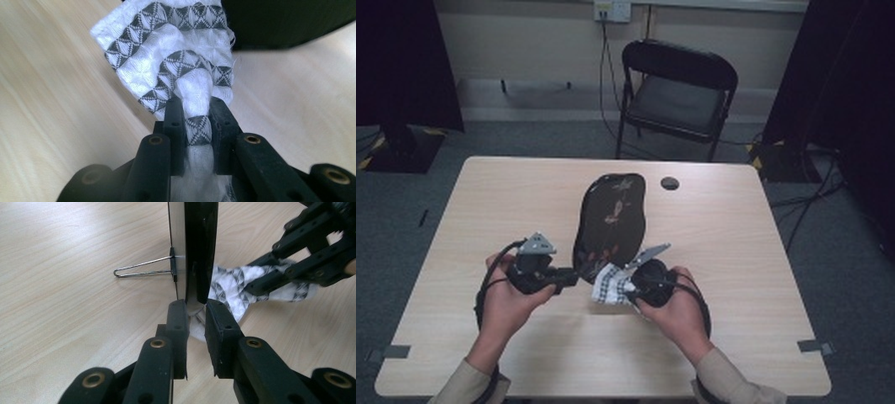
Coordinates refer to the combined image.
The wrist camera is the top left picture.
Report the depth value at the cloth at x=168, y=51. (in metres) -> 0.086
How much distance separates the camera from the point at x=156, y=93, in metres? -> 0.090
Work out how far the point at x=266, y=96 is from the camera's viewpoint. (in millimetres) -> 148
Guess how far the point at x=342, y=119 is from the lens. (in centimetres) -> 14.3
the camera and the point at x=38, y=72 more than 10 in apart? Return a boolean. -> False
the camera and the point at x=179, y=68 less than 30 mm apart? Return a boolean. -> False
